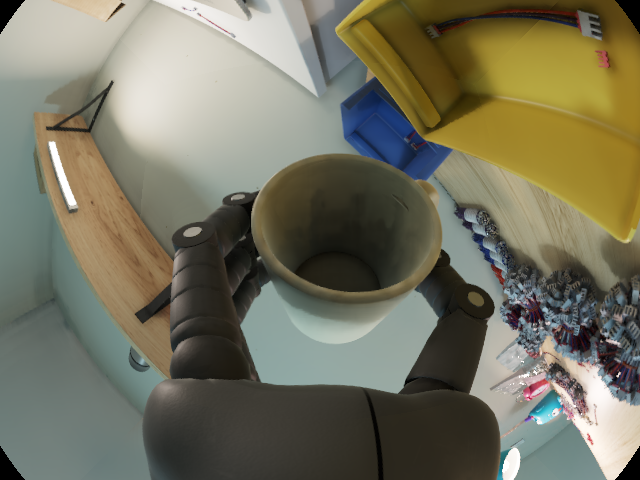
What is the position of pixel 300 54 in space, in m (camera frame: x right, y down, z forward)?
(-0.022, -0.209, 0.199)

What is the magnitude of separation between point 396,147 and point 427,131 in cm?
21.2

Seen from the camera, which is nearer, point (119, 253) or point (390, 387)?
point (119, 253)

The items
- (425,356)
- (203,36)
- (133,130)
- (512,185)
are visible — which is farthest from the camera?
(133,130)

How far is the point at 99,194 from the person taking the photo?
370 mm

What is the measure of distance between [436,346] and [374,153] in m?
0.328

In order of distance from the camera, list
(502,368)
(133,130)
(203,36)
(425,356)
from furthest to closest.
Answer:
(502,368) > (133,130) > (203,36) > (425,356)

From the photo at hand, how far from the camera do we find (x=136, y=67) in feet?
1.185

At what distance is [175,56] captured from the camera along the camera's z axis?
350 mm

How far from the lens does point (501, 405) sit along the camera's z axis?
0.473 m

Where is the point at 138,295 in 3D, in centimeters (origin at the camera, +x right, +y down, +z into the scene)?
(-34.3, 10.5, 33.0)

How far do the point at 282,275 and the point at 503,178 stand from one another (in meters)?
0.233

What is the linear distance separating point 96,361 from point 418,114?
5.740 feet

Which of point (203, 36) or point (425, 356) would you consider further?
point (203, 36)

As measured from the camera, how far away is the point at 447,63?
0.112 m

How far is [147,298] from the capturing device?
1.128 ft

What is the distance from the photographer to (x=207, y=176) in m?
0.411

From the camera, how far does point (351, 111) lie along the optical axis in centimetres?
22.9

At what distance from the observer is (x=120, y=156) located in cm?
42.7

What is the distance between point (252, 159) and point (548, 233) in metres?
0.453

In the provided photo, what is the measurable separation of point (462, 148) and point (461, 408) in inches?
5.18

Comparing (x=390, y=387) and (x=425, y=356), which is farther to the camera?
(x=390, y=387)

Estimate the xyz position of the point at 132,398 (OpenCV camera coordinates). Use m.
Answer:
(-1.076, 0.910, 0.771)
